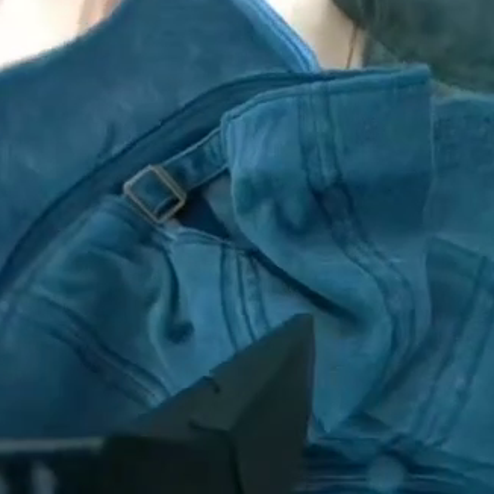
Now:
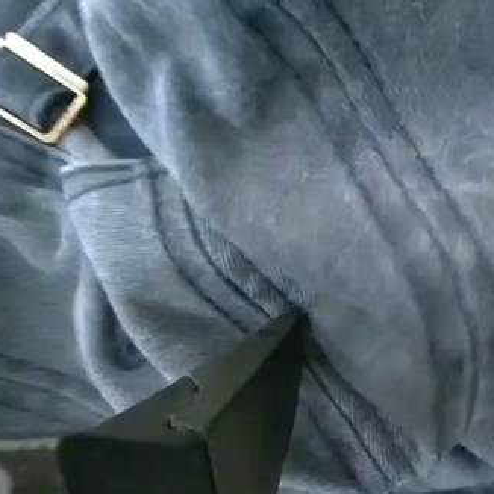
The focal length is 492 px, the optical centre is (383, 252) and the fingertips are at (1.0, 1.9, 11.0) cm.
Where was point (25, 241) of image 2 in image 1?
[131, 274]
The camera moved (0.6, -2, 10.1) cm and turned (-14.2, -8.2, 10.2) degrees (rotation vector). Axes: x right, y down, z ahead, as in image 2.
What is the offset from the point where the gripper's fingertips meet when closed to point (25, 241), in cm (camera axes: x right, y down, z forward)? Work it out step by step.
In image 1: (131, 274)
Lens distortion: small
Corrected for the turn = (131, 274) rotated by (14.2, 8.2, -10.2) degrees = (209, 190)
Shift in x = 209 − 25 = 184 px
Pixels from centre = 209 − 383 = -174 px
Depth = (focal length × move right − pixels from centre × move ahead) / shift = (492 × 0.6 − (-174) × 10.1) / 184 = (295.2 − (-1757.4)) / 184 = 2052.6 / 184 = 11.2 cm
Right of the camera ≈ -8.3 cm
Down from the camera ≈ -0.3 cm
From the fingertips = (right, down, depth) − fingertips = (-8.3, -0.3, 11.2) − (1.0, 1.9, 11.0) = (-9.3, -2.2, 0.2) cm
Between the fingers? no
